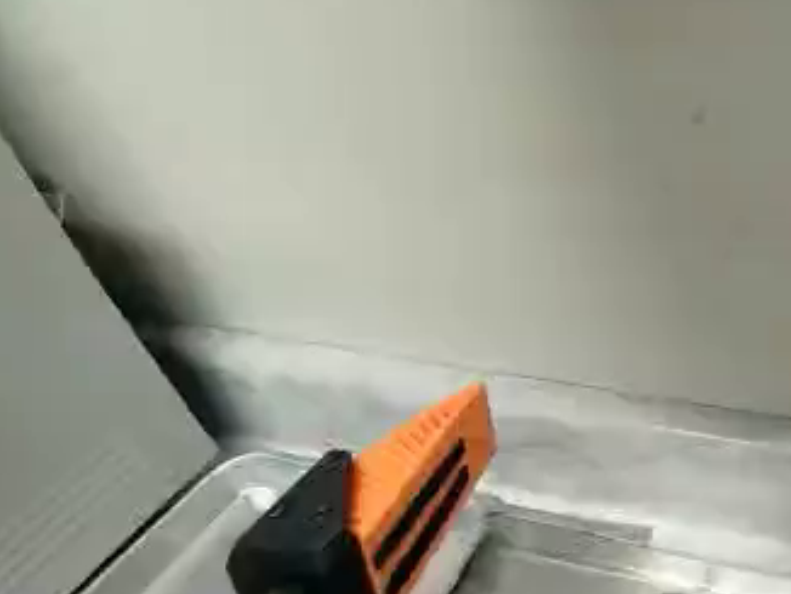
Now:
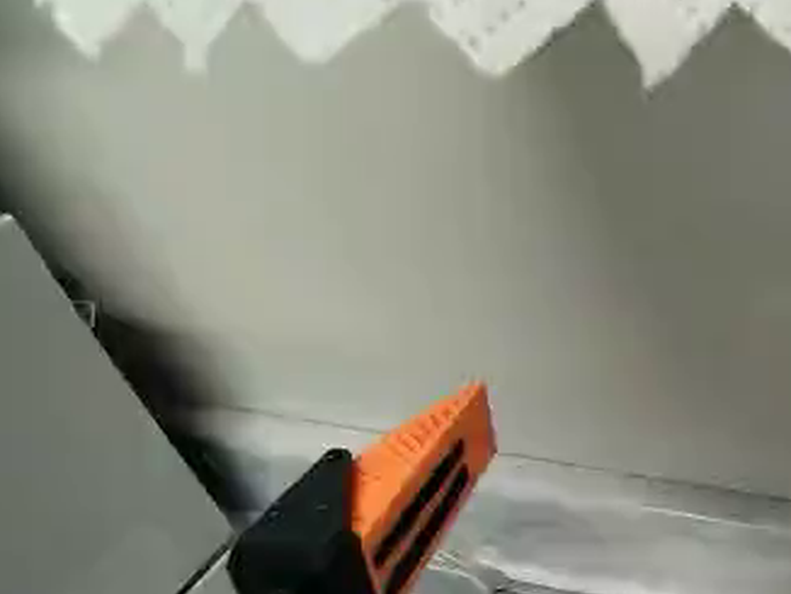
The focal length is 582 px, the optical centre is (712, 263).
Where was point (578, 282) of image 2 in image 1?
[581, 171]
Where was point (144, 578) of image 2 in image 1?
[124, 491]
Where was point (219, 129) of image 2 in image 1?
[196, 2]
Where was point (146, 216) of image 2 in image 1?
[124, 109]
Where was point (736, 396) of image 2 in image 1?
[748, 301]
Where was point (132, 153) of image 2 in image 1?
[107, 35]
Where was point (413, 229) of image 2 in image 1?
[404, 113]
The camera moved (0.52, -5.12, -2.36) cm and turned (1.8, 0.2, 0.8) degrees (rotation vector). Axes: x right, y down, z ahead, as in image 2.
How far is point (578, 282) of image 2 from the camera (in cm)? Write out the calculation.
Same point in image 1: (581, 171)
Lens distortion: small
Without the rotation = (581, 171) rotated by (-1.8, -0.2, -0.8) degrees = (578, 191)
Shift in y = 191 − 282 = -91 px
Pixels from centre = 191 − 263 = -72 px
Depth = (focal length × move down − pixels from centre × move ahead) / shift = (582 × (-5.12) − (-72) × (-2.36)) / (-91) = (-2979.84 − 169.92) / (-91) = -3149.76 / (-91) = 34.6 cm
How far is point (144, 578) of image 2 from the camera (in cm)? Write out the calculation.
Same point in image 1: (124, 491)
Lens distortion: too large to triangulate
Depth ≈ 40.5 cm
